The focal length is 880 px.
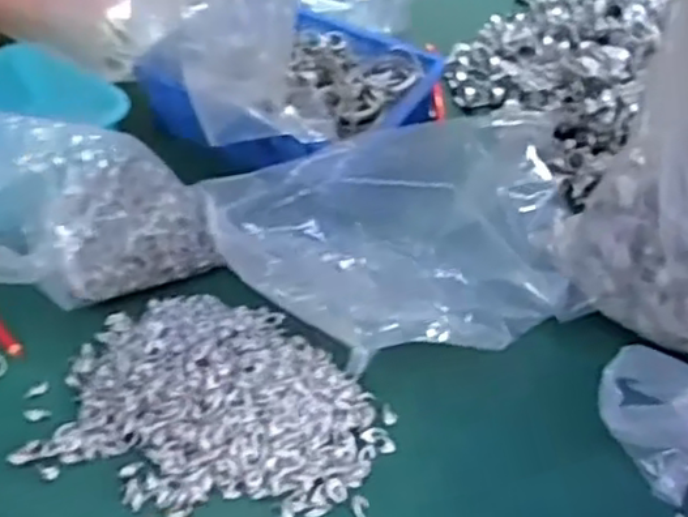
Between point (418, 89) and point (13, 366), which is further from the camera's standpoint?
point (418, 89)

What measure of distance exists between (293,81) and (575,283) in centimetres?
36.1

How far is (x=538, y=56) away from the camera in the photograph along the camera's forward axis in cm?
100.2

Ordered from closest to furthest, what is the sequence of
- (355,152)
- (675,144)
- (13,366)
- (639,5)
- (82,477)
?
(675,144) → (82,477) → (13,366) → (355,152) → (639,5)

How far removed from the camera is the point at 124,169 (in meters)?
0.83

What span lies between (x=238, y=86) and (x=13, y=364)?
13.11 inches

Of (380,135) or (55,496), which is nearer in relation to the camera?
(55,496)

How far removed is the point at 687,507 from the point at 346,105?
1.662 feet

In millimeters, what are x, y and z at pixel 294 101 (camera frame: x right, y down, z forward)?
(-52, -165, 924)

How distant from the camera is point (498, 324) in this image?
2.569 ft

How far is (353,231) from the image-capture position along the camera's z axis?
0.86 m

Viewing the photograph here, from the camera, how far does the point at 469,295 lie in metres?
0.82

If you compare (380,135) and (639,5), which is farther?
(639,5)

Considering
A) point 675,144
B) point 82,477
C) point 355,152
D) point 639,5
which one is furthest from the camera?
point 639,5

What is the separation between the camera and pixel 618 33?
3.202 ft

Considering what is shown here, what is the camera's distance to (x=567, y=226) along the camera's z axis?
0.84 m

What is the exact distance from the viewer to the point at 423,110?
3.198 feet

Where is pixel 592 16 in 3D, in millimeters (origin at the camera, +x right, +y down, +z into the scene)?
(295, -288, 1039)

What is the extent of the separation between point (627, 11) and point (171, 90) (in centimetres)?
55.3

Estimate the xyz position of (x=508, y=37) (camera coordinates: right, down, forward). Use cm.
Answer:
(19.7, -26.5, 105.0)

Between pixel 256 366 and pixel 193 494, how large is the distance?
0.12 metres

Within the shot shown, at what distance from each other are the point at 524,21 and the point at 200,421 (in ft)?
2.08

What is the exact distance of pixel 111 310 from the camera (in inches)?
32.58
